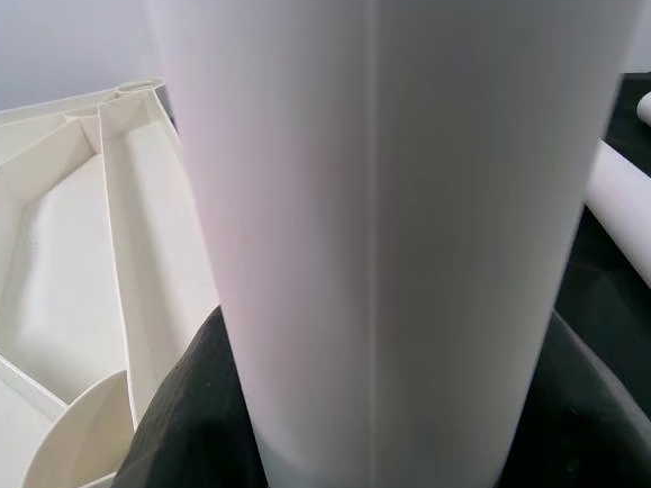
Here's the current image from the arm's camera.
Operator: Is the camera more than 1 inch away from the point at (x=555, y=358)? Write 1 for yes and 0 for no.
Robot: 1
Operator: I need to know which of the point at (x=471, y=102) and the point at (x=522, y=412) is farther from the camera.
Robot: the point at (x=522, y=412)
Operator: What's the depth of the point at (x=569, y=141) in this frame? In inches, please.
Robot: 1.7 inches
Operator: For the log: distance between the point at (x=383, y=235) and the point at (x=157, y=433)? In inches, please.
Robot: 1.5 inches
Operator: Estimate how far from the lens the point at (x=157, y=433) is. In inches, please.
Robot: 2.3 inches
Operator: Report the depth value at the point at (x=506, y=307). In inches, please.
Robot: 2.0 inches
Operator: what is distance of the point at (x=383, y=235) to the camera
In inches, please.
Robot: 1.7 inches
